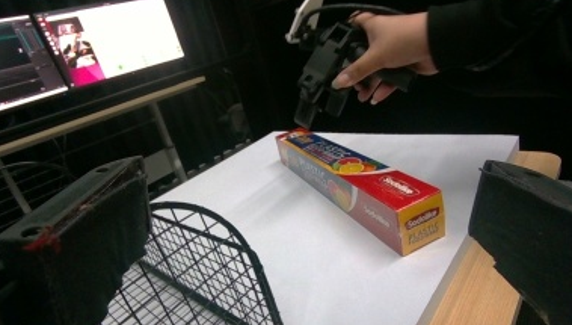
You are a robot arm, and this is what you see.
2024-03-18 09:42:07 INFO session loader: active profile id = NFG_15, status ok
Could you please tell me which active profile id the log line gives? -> The active profile id is NFG_15.
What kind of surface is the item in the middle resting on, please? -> A white tabletop
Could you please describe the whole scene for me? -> A long, colourful box of plastic food wrap lies on a white surface, with a black wire basket in front of it. A hand at the top is holding a black device above the box, and dark gripper jaws show at the left and right edges. Lit screens can be seen in the dark background at the upper left.
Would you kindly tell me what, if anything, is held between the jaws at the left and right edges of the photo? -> Nothing is held between those jaws; they are open.
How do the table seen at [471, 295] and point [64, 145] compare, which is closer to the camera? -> The table seen at [471, 295]
